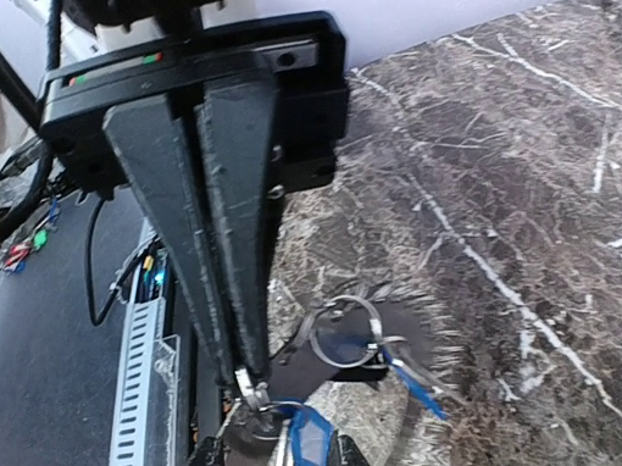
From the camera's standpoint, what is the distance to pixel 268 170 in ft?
0.351

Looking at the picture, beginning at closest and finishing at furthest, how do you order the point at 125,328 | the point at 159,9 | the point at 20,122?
the point at 159,9 < the point at 125,328 < the point at 20,122

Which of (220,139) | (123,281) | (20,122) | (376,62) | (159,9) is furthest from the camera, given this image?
(20,122)

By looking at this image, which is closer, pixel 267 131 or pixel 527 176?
pixel 267 131

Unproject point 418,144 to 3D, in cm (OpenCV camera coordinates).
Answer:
(11.0, -8.9, 40.9)

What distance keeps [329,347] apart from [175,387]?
0.245 m

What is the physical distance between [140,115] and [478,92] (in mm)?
426

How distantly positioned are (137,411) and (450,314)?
262mm

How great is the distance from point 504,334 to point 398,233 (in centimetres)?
12.6

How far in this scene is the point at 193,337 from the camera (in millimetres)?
350

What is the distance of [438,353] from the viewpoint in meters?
0.263

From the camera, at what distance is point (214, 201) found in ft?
0.341

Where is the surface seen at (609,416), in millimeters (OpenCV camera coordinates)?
(180, 106, 189)

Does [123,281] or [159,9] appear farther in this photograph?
[123,281]

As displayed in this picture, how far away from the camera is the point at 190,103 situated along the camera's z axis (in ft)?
0.362

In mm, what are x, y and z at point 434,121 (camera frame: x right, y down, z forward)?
(133, -119, 425)

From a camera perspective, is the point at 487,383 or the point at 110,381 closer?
the point at 487,383

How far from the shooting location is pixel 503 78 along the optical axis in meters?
0.435

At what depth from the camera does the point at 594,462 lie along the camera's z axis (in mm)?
176

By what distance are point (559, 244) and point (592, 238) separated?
0.028m

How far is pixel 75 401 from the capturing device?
33.7cm

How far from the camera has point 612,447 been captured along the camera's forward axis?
0.580 ft

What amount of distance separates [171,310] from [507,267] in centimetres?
29.6
